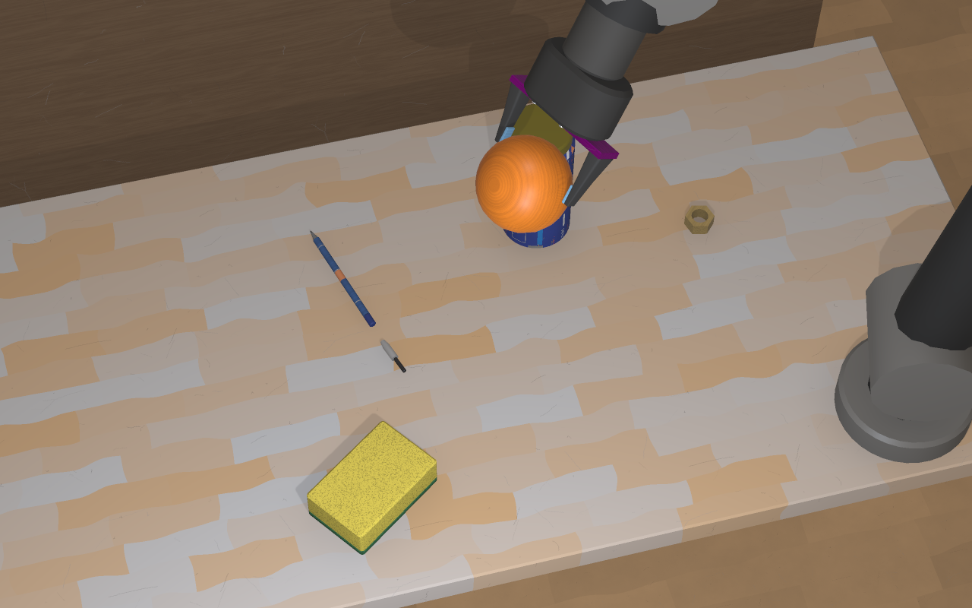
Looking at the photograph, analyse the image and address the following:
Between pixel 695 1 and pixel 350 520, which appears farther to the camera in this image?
pixel 350 520

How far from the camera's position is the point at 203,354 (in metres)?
2.048

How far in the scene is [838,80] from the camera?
224.7cm

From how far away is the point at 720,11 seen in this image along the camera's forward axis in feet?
7.934

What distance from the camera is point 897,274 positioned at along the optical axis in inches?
75.67

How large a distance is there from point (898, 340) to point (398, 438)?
46.3 cm

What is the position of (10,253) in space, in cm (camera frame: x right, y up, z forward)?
(-47.5, 5.0, 211.3)

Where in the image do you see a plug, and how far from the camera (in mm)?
[392, 354], 2041 mm

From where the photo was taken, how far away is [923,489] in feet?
8.915

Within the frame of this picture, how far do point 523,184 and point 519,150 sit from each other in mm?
29

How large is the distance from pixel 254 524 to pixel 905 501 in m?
1.071

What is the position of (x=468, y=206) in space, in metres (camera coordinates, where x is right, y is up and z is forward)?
(-0.018, 0.099, 2.150)

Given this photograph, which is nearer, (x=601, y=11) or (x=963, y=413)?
(x=601, y=11)

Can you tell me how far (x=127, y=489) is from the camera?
196.4 cm

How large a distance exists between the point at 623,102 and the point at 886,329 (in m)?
0.374

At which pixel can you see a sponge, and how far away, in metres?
(372, 487), 1.926 metres

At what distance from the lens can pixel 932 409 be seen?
1922mm

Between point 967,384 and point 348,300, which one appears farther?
point 348,300

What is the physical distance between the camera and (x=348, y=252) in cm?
211.7
